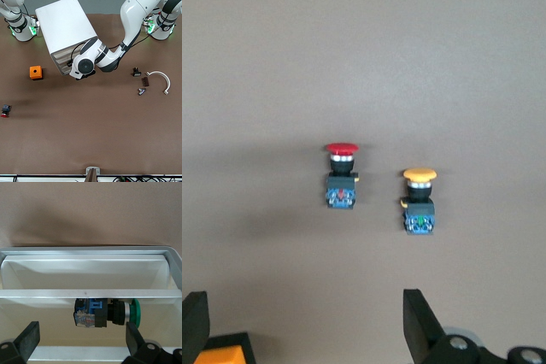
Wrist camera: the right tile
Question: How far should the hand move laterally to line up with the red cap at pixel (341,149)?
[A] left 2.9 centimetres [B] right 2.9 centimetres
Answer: [B] right 2.9 centimetres

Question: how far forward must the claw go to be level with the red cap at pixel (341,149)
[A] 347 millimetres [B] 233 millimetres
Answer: [B] 233 millimetres

